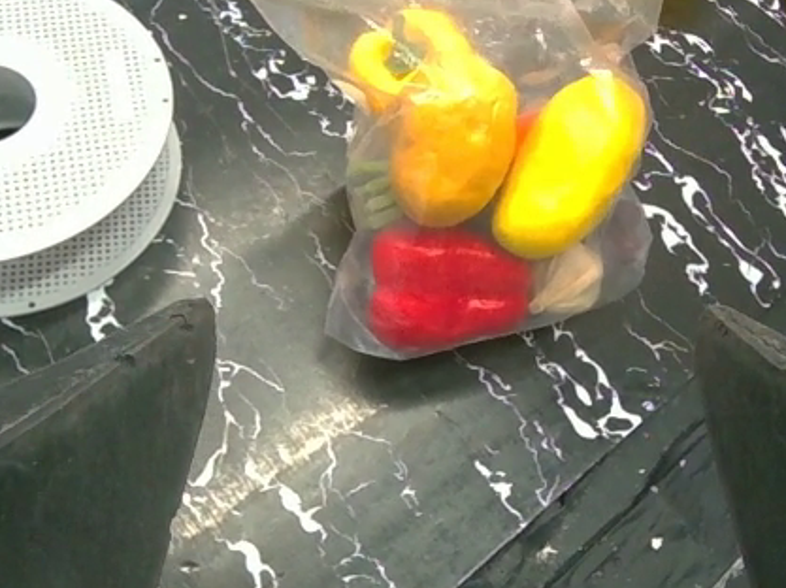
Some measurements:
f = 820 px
The span of the yellow pepper @ <436, 89> along its longest direction is 4.3 inches.
Edge to edge, the yellow pepper @ <436, 89> spans 2.6 inches.
Along the camera's viewing axis, the bag is 17.0 inches out.
The photo places the yellow pepper @ <436, 89> at a depth of 15.9 inches.
